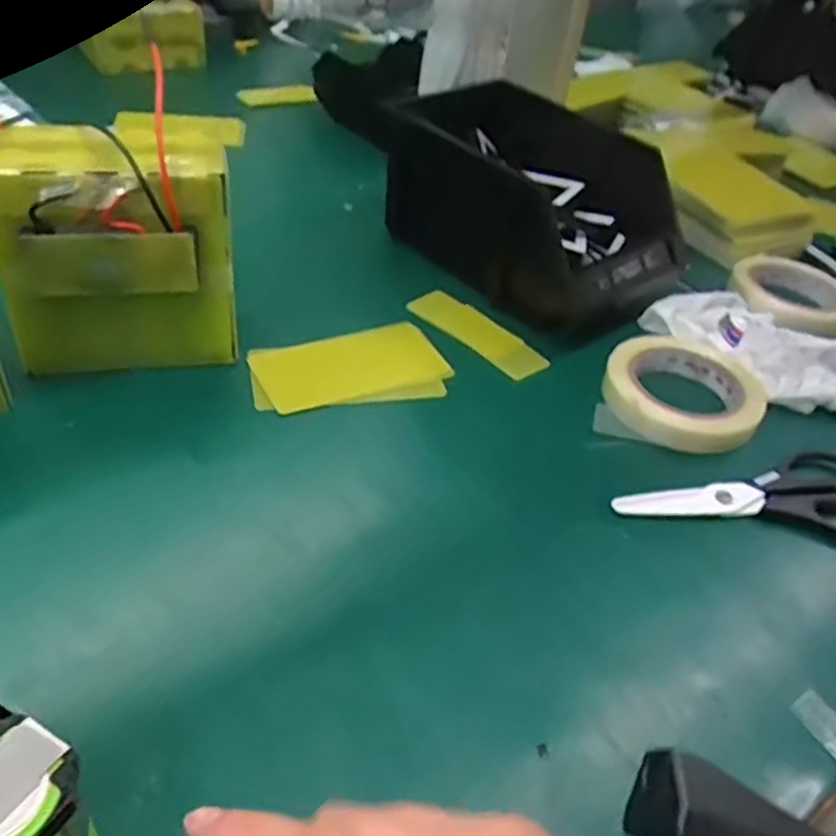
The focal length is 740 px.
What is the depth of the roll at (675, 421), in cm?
54.5
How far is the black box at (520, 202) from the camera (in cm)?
63.9
